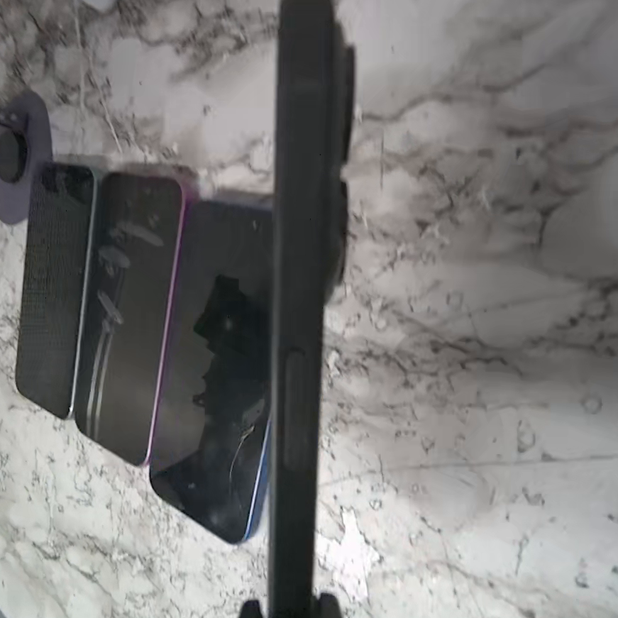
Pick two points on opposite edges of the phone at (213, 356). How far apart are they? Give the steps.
Actual span: about 14.8 cm
Endpoints: (205, 527), (222, 200)
Span in the image = sqrt((222 - 205)^2 + (527 - 200)^2) = 327 px
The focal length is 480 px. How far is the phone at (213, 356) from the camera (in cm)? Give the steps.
Depth = focal length * actual span / span in the image = 480 * 14.8 / 327 = 21.7 cm
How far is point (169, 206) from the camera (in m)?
0.241
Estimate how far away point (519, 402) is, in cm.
16.4
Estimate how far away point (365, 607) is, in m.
0.197
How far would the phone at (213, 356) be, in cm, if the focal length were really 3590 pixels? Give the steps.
Depth = focal length * actual span / span in the image = 3590 * 14.8 / 327 = 162.5 cm
